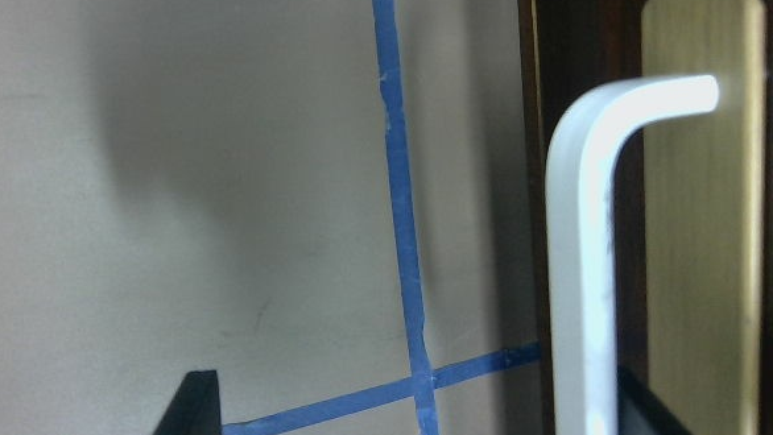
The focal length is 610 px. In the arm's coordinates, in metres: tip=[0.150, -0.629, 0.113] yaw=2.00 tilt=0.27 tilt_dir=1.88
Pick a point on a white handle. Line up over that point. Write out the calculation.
White handle: pixel (582, 280)
Going straight down, the gripper lands at: (311, 253)
Gap right in the image ≈ 0.032 m
Gap up in the image ≈ 0.034 m, ignoring height (the point only appears below the landing spot because of the viewpoint)
Image right, in the arm's axes = (cos(yaw), sin(yaw)) = (cos(2.00), sin(2.00)) = (-0.416, 0.909)
Image up, in the arm's axes = (-sin(yaw), cos(yaw)) = (-0.909, -0.416)
Move = gap right × image right + gap up × image up = 0.032 × (-0.416, 0.909) + 0.034 × (-0.909, -0.416) = (-0.044, 0.015) m
Target = tip + move = (0.150, -0.629) + (-0.044, 0.015) = (0.106, -0.614) m
Distance to move = √((-0.044)² + 0.015²) = 0.046 m
Lined up already (within 0.02 m)? 0.046 ≥ 0.02, so no
